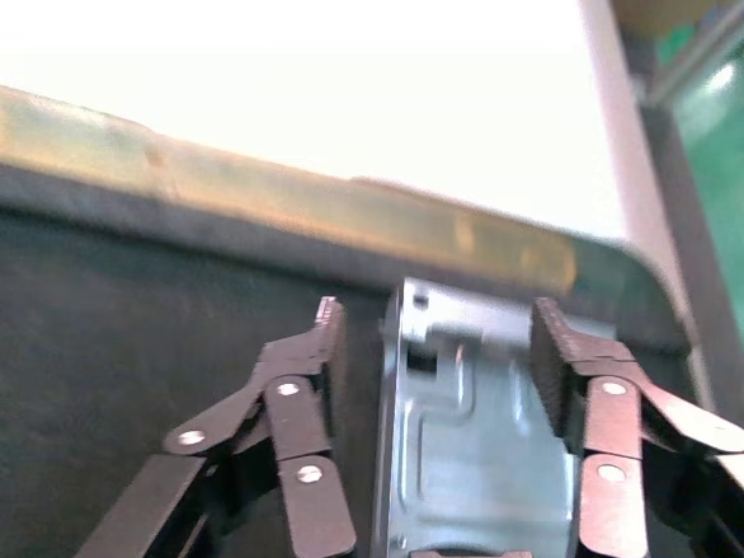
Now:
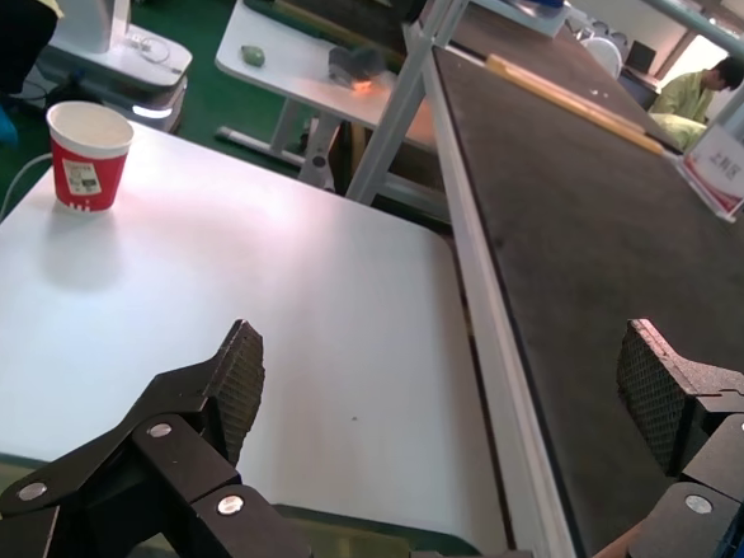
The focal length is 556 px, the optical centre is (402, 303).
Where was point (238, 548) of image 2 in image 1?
on the gripper
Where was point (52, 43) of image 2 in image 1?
out of view
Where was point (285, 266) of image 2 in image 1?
out of view
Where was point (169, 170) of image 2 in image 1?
out of view
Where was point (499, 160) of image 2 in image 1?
out of view
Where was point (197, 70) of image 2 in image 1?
out of view
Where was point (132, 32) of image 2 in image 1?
out of view
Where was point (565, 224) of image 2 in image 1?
out of view
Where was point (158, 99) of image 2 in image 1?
out of view
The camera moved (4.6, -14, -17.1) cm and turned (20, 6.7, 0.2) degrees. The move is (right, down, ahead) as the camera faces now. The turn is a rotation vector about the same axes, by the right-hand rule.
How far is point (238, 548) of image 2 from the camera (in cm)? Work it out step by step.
In image 1: it moves with the camera, so can't triangulate
Estimated depth ≈ 7.3 cm
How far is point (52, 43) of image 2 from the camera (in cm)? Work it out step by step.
In image 1: out of view, so can't triangulate
Estimated depth ≈ 178.2 cm
